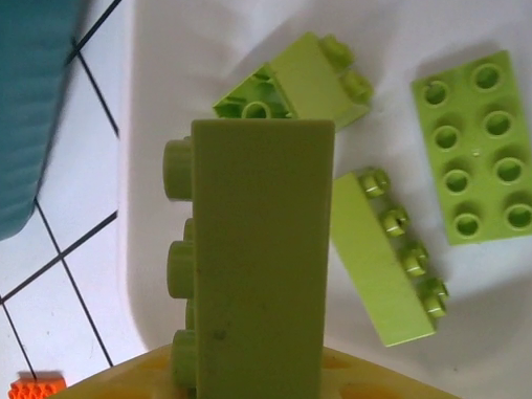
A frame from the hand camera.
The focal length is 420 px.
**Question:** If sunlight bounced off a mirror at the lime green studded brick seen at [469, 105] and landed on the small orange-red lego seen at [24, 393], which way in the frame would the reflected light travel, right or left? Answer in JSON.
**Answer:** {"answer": "left"}

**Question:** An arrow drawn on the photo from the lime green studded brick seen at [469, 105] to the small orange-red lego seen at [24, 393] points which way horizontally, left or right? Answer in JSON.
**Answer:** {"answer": "left"}

